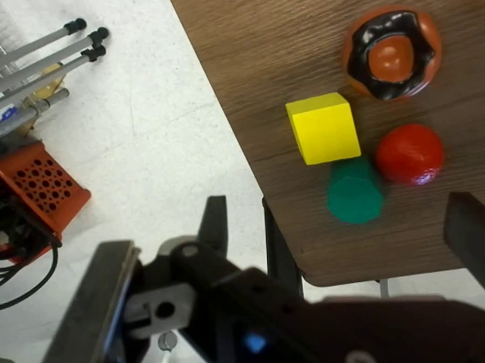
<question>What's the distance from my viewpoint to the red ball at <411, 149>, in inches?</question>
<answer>Roughly 10.1 in from the viewpoint.</answer>
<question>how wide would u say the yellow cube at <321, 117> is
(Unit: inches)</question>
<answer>Approximately 1.6 in.</answer>
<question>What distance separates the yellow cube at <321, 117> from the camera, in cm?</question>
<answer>Roughly 26.7 cm.</answer>
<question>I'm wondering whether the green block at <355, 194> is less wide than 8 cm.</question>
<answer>yes</answer>
